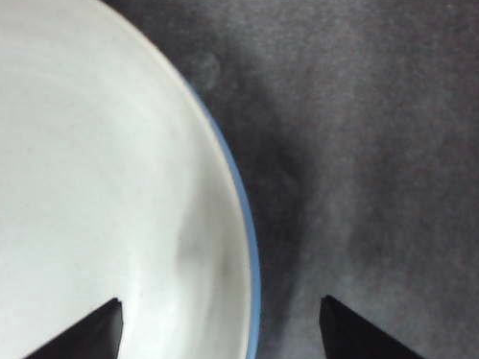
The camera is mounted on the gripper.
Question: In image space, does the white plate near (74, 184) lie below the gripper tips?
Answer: No.

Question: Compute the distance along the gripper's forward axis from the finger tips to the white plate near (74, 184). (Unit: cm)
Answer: Roughly 5.3 cm.

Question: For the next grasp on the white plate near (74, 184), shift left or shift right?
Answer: Confirmed: left.

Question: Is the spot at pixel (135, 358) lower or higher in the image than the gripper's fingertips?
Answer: The spot at pixel (135, 358) is lower in the image.

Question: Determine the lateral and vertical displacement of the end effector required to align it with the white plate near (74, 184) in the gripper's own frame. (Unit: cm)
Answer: Move the gripper 5.6 cm to the left and 2.1 cm up.

